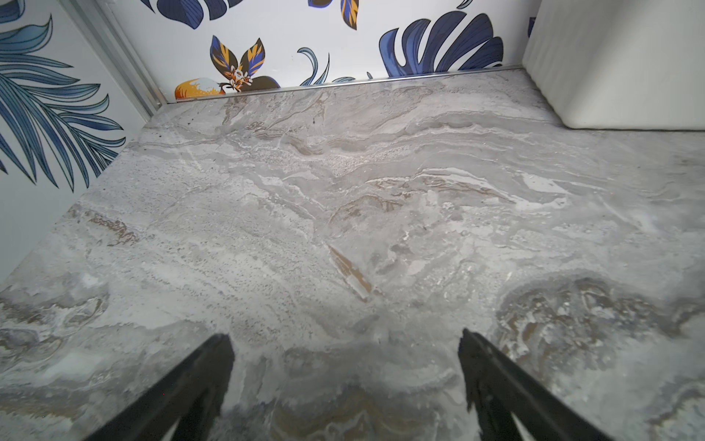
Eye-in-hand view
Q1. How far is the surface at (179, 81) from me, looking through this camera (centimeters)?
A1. 41.7 cm

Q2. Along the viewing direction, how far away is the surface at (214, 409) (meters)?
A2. 0.086 m

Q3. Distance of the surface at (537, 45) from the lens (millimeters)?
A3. 308 mm

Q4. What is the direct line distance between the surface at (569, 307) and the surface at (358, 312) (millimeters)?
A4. 134 mm

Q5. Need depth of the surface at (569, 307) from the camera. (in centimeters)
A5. 15.7 cm

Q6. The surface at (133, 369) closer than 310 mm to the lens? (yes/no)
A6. Yes

